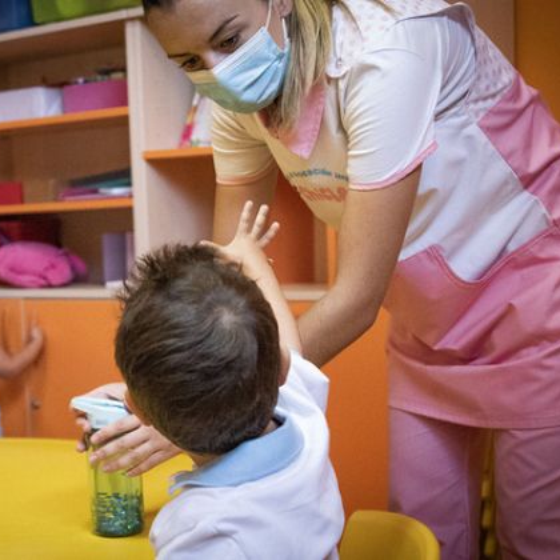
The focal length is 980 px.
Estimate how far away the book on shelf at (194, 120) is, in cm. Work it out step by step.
Endpoints: (195, 92), (194, 146)
Physical span ≈ 15.6 cm
Span in the image = sqrt((195 - 194)^2 + (146 - 92)^2) = 54 px
Distance from the camera = focal length * physical span / span in the image = 980 * 15.6 / 54 = 283.1 cm
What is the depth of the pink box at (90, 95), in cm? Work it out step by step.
Endpoints: (62, 99), (127, 91)
Physical span ≈ 20.4 cm
Span in the image = sqrt((127 - 62)^2 + (99 - 91)^2) = 65 px
Distance from the camera = focal length * physical span / span in the image = 980 * 20.4 / 65 = 307.6 cm
